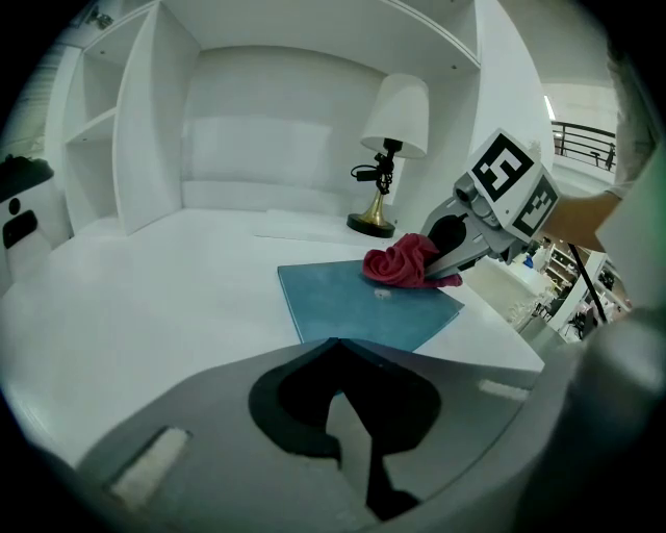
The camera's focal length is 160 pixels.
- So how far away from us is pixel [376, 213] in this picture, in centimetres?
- Around 38.2 cm.
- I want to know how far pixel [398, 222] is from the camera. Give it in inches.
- Around 18.9 in.
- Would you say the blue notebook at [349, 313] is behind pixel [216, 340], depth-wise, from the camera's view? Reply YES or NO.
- YES.
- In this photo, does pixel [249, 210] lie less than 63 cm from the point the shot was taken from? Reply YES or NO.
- YES.
